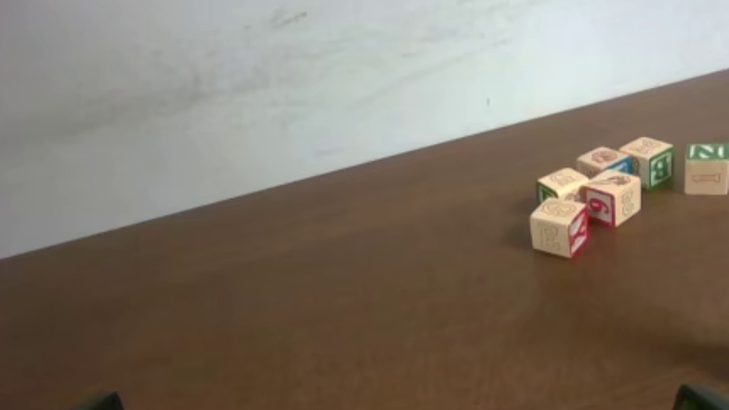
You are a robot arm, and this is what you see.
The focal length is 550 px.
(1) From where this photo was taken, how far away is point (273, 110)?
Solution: ~608mm
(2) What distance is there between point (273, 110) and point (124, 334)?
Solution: ~273mm
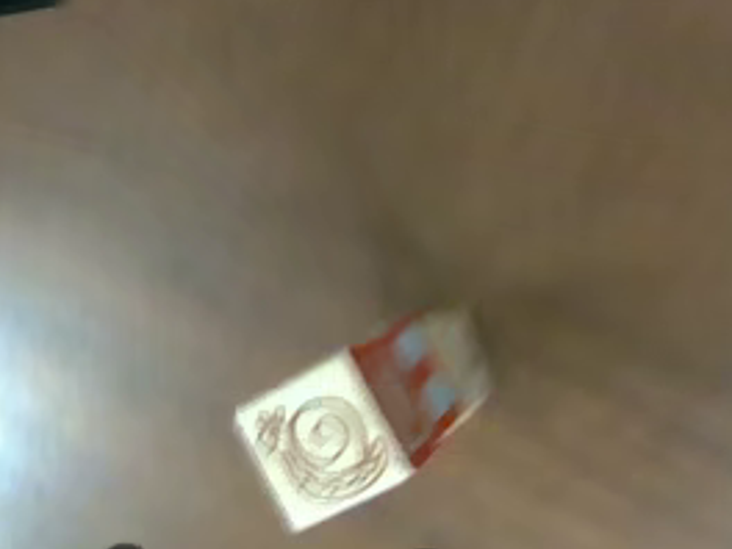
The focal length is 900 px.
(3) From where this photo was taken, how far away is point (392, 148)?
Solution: ~301mm
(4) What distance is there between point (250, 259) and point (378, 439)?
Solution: ~150mm
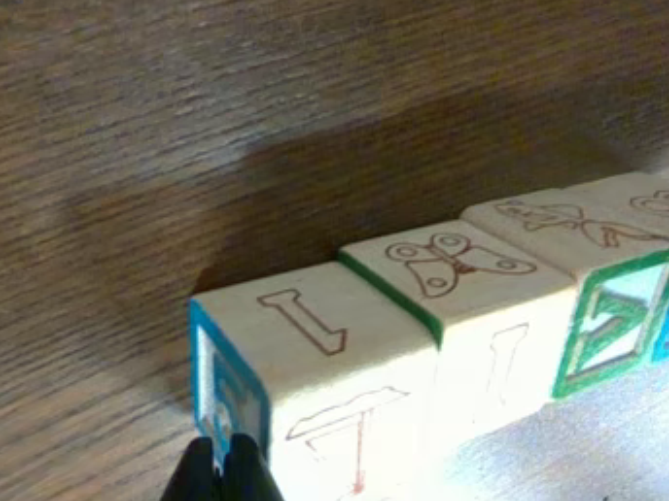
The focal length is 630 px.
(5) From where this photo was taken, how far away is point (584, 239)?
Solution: ~130mm
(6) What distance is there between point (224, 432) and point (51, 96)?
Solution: ~61mm
